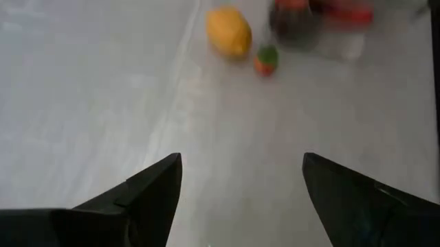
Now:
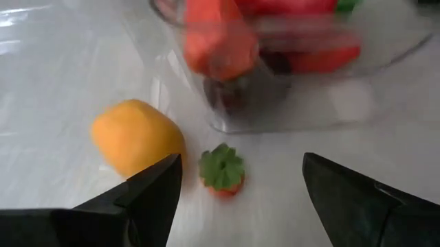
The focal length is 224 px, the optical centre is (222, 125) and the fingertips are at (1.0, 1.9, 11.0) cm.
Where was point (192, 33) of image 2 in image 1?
out of view
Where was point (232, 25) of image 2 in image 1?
out of view
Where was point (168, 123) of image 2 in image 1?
[246, 24]
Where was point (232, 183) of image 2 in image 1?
[270, 62]
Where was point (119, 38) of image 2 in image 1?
out of view
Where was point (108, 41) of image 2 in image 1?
out of view
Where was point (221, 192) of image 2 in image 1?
[262, 69]
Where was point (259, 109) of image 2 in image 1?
[296, 36]
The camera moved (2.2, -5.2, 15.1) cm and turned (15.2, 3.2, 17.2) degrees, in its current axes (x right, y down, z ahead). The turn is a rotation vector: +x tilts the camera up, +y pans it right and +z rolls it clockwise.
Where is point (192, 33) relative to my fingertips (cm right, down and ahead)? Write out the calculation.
In image 1: out of view, so can't triangulate
Estimated depth ~ 10.7 cm
Right of the camera = (x - centre x) * depth / focal length = (192 - 222) * 10.7 / 224 = -1.4 cm
Down from the camera = (y - centre y) * depth / focal length = (33 - 125) * 10.7 / 224 = -4.4 cm
Offset = (right, down, depth) - fingertips = (-1.4, -4.4, 10.7) - (1.0, 1.9, 11.0) = (-2.4, -6.3, -0.3) cm
Between the fingers? no
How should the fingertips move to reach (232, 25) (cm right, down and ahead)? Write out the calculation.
In image 1: out of view, so can't triangulate
Estimated depth ~ 10.7 cm
Right of the camera = (x - centre x) * depth / focal length = (232 - 222) * 10.7 / 224 = 0.5 cm
Down from the camera = (y - centre y) * depth / focal length = (25 - 125) * 10.7 / 224 = -4.8 cm
Offset = (right, down, depth) - fingertips = (0.5, -4.8, 10.7) - (1.0, 1.9, 11.0) = (-0.5, -6.7, -0.3) cm
Between the fingers? no
